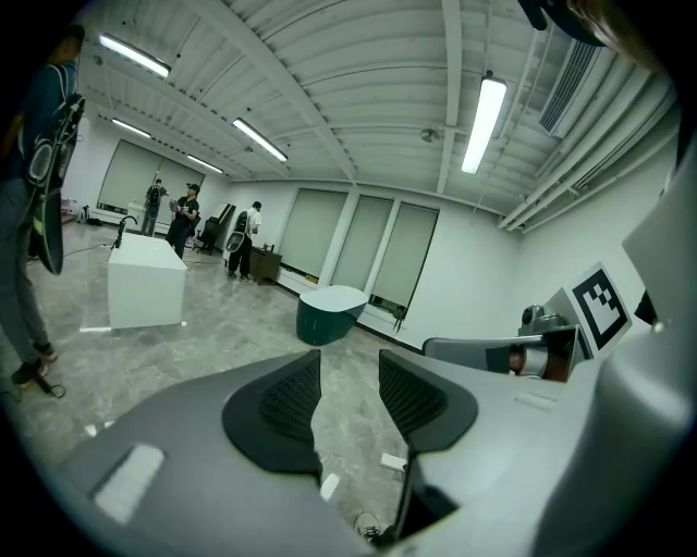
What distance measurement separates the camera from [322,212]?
3.689 m

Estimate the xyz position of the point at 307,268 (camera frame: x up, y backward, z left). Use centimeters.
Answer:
(12.4, -371.7, 105.3)

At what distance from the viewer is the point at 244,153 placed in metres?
3.150

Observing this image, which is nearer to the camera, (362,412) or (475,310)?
(362,412)

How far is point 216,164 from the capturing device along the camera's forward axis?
369.2 centimetres

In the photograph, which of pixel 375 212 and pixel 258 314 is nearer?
pixel 258 314

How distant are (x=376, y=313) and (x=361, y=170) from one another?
284.6 cm

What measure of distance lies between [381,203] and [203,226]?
6.028 metres

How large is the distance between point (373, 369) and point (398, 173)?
10.498ft

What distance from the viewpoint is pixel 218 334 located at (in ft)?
4.289

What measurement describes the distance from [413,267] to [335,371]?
220.4 centimetres

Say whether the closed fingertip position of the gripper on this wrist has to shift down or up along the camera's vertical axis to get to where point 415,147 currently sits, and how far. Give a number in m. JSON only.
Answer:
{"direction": "up", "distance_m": 1.854}

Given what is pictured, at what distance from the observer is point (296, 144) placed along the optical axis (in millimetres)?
2529

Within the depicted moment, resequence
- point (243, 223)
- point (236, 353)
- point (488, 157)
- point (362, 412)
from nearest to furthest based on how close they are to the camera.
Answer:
point (362, 412) → point (236, 353) → point (488, 157) → point (243, 223)

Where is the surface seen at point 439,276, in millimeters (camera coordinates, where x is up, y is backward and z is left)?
(-59, -2673, -1498)

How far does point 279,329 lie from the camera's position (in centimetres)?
194.0

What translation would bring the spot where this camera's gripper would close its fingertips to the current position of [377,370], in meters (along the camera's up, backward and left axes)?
(-1.094, -1.655, -0.276)

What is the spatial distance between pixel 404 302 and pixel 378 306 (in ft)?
1.660

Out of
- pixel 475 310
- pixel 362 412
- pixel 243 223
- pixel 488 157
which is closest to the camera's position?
pixel 362 412

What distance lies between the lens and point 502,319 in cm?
218.9

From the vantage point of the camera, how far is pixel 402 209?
307.5 cm

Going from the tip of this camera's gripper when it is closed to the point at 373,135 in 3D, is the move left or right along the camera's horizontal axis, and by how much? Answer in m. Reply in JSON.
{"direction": "right", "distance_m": 0.276}

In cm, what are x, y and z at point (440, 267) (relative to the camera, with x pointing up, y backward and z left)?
(11.2, -268.1, -152.5)

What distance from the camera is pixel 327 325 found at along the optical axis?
71.80 inches

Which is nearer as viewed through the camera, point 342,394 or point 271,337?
point 342,394

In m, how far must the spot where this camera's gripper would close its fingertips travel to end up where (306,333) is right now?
1.920

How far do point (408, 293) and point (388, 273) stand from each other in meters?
0.532
